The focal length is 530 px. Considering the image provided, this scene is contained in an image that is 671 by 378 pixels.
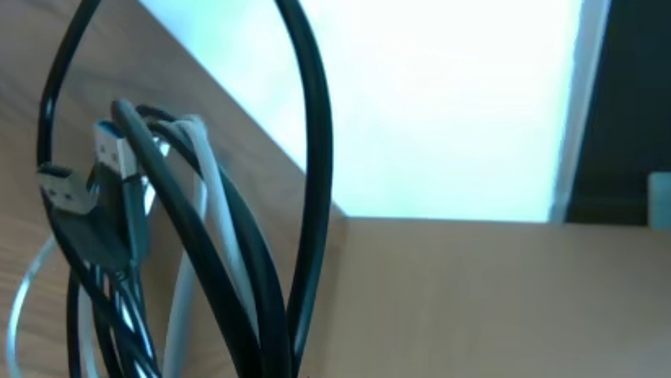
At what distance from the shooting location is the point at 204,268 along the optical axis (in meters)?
0.100

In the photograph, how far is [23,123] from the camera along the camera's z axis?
0.356 m

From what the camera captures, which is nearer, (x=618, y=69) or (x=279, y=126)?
(x=618, y=69)

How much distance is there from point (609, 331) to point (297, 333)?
87.5 centimetres

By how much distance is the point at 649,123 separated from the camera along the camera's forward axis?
711mm

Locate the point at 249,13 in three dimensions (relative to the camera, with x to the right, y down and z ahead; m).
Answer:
(-0.078, -0.156, 0.478)

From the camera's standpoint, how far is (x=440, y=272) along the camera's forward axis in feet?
3.121

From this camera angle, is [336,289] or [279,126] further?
[336,289]

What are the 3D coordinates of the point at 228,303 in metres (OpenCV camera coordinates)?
(-0.020, 0.022, 0.097)

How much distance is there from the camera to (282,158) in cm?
77.0

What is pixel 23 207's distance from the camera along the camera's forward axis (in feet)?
1.165

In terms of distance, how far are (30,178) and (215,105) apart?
0.266 m

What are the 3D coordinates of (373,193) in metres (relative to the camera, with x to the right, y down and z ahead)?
(0.061, 0.008, 0.902)

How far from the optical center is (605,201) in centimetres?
91.1

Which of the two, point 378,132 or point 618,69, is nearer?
point 618,69

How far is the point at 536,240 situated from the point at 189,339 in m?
0.620

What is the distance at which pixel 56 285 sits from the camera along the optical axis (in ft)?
1.255

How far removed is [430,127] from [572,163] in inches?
8.76

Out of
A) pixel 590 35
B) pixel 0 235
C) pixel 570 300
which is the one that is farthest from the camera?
pixel 570 300

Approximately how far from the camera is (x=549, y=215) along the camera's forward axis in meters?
0.908

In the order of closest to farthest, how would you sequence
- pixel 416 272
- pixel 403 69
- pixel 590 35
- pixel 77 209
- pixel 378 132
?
pixel 77 209 → pixel 590 35 → pixel 403 69 → pixel 378 132 → pixel 416 272

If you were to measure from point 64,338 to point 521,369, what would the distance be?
2.343ft

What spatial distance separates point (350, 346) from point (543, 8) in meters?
0.680
